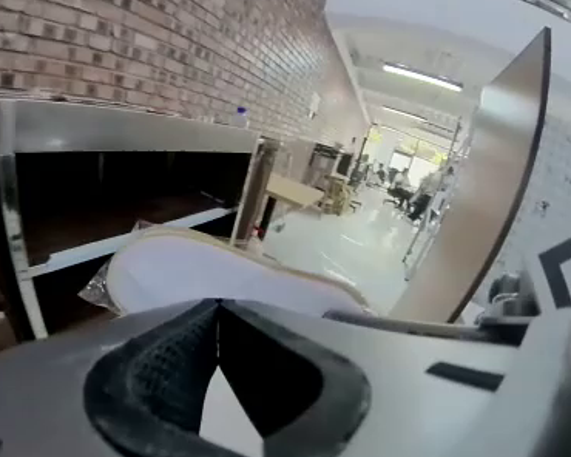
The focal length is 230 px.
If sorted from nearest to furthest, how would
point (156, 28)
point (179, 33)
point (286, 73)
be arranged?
point (156, 28) → point (179, 33) → point (286, 73)

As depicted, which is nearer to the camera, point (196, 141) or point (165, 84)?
point (196, 141)

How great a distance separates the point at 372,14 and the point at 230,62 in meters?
1.807

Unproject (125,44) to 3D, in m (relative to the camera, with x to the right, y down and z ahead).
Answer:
(-0.554, -0.687, 0.558)

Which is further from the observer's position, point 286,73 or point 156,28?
point 286,73

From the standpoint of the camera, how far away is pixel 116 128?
0.991 feet

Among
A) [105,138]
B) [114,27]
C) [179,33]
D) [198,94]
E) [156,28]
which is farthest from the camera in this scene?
[198,94]

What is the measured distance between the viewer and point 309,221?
3.379 meters

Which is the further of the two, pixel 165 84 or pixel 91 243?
pixel 165 84

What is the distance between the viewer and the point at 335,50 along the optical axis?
265.2 cm

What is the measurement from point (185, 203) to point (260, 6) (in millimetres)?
1375

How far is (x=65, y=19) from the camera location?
0.325 metres

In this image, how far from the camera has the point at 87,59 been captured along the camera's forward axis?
0.464 metres

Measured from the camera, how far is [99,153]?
0.619 m

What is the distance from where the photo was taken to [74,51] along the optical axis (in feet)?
1.350

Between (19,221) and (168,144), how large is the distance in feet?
1.075

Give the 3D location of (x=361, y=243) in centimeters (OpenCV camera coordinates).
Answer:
(105.4, 21.1, 334.7)

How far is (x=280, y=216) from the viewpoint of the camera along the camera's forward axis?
3036 mm

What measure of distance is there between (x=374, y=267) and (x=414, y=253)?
800 millimetres

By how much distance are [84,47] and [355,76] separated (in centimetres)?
475.9

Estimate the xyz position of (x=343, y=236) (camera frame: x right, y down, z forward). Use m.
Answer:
(0.788, 0.121, 3.308)

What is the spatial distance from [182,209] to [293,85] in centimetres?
183.2

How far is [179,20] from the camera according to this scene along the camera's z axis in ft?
2.304
